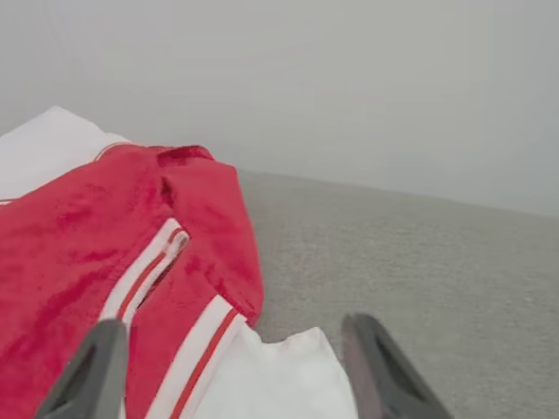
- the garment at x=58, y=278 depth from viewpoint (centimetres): 24
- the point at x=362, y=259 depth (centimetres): 35
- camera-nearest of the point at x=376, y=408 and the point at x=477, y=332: point at x=376, y=408
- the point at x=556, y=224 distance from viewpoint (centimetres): 44
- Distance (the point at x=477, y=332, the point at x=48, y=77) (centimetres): 52
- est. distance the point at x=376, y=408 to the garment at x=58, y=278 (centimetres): 20
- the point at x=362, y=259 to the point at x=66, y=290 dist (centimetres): 19
